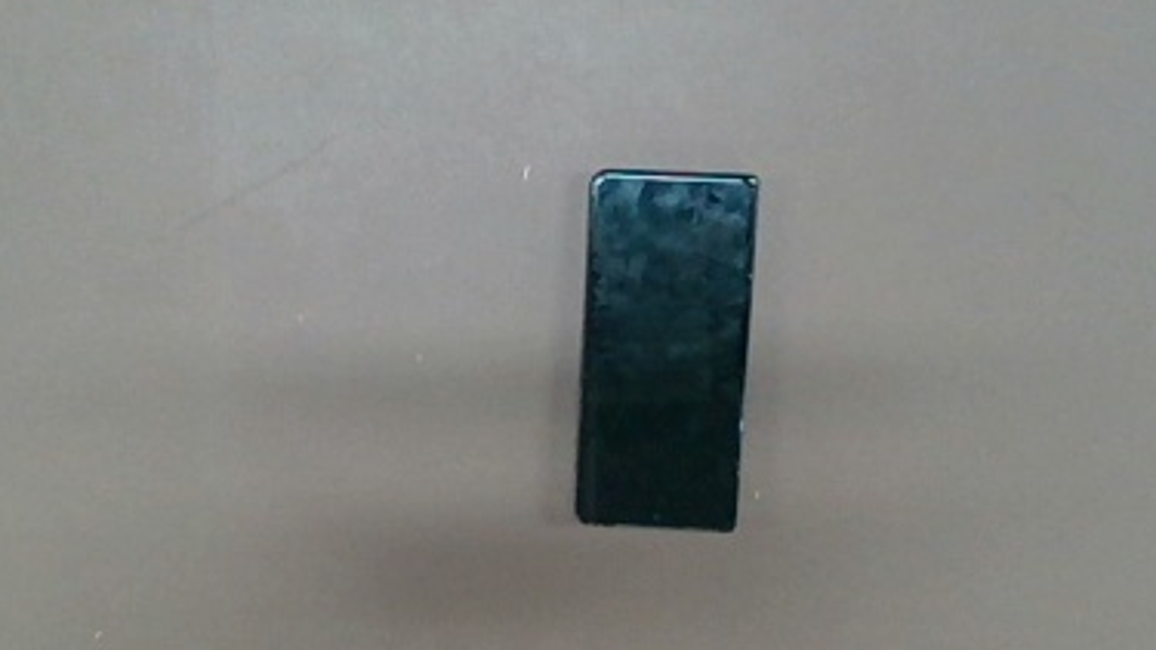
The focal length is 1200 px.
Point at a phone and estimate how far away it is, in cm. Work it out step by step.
Location: (670, 263)
Endpoints: (655, 524), (674, 173)
Size in the image = √((674 - 655)² + (524 - 173)²) = 352 px
Real size ≈ 15.5 cm
Depth = focal length × real size / size in the image = 1200 × 15.5 / 352 = 52.8 cm
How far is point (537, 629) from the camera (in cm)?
54.8
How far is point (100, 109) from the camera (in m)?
0.515
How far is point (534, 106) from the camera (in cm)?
51.3
